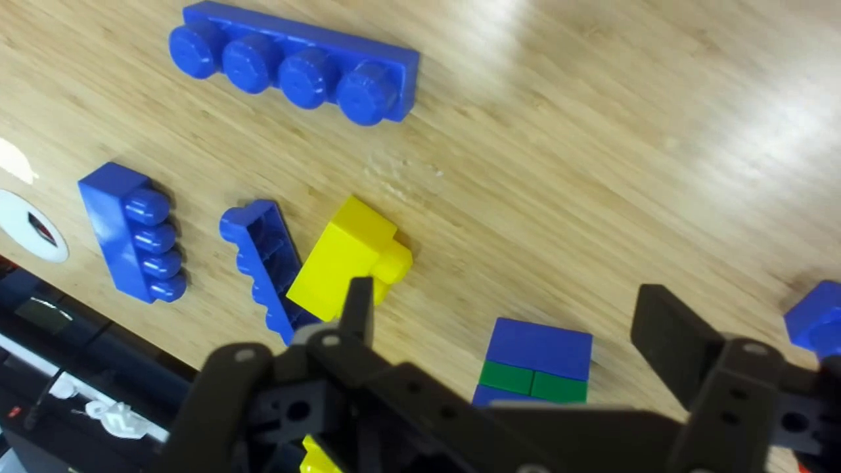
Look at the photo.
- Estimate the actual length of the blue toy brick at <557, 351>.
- Estimated 6.4 cm.
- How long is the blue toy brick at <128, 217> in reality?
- Approximately 12.7 cm.
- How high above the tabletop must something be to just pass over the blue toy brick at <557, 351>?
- It reaches 3.4 cm.
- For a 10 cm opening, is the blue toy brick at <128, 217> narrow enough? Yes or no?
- yes
